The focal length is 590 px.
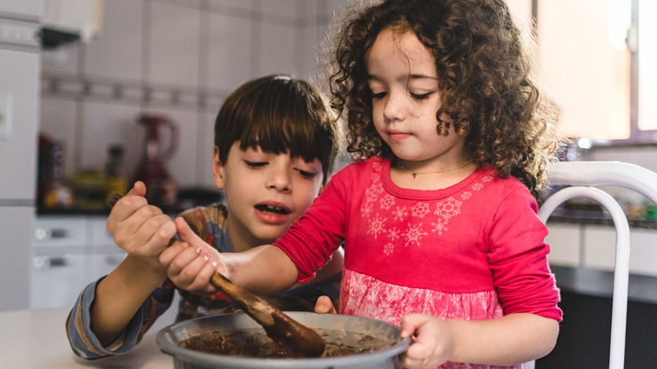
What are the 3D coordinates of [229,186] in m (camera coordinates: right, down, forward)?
(-0.17, 0.00, 1.03)

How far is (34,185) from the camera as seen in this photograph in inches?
74.3

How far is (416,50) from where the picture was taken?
736 mm

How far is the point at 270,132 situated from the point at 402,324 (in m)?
0.56

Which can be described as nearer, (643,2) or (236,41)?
(643,2)

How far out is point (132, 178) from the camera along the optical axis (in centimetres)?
320

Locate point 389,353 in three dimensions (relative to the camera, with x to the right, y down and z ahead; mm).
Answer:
(43, 120, 423)

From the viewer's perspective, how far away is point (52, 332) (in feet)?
2.93

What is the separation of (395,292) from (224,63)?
3.14 metres

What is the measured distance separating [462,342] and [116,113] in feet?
9.84

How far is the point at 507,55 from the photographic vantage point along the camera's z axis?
2.61 feet

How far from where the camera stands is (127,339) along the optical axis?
737 millimetres

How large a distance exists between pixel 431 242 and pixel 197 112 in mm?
3011

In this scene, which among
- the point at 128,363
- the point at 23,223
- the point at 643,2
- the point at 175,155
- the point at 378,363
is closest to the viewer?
the point at 378,363

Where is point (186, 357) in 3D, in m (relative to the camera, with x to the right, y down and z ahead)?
(-0.10, 0.12, 0.42)

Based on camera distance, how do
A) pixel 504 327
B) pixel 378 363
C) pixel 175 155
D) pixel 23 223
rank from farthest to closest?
1. pixel 175 155
2. pixel 23 223
3. pixel 504 327
4. pixel 378 363

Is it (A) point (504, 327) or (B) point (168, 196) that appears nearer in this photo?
(A) point (504, 327)

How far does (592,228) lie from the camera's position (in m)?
2.12

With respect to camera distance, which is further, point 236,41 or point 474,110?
point 236,41

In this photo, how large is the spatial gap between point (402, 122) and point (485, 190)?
13cm

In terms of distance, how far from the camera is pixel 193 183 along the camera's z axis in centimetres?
355

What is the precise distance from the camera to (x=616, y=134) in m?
2.92

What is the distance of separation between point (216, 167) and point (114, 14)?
8.17 feet
